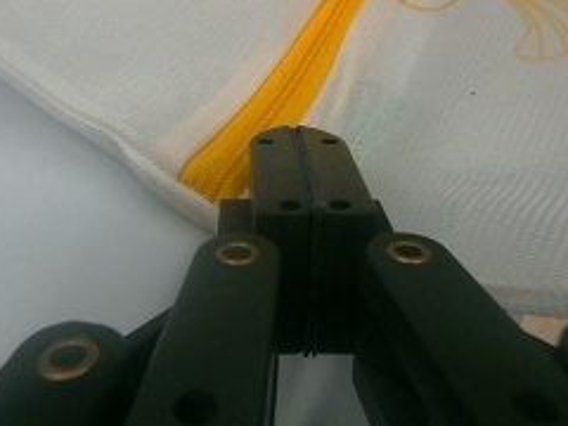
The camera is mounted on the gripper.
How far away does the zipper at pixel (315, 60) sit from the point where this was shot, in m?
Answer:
0.124
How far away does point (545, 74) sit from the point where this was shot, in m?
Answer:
0.125
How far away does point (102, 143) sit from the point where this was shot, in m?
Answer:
0.114
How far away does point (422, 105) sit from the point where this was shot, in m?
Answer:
0.119
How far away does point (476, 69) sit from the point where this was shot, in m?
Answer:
0.126
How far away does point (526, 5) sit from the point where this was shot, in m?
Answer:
0.141
